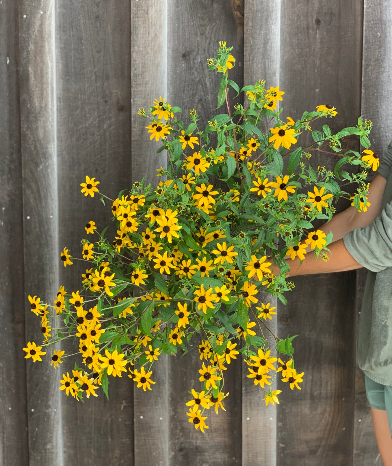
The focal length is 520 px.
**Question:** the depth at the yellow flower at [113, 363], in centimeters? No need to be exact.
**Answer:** About 96 cm.

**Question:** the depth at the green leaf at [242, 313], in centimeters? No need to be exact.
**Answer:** About 96 cm.

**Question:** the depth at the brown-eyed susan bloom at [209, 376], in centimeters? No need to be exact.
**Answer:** About 101 cm.

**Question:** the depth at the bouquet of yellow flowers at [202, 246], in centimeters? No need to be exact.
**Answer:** About 101 cm.

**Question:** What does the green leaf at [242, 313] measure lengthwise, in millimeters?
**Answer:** About 61 mm.

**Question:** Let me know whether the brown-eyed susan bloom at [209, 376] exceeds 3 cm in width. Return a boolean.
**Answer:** True

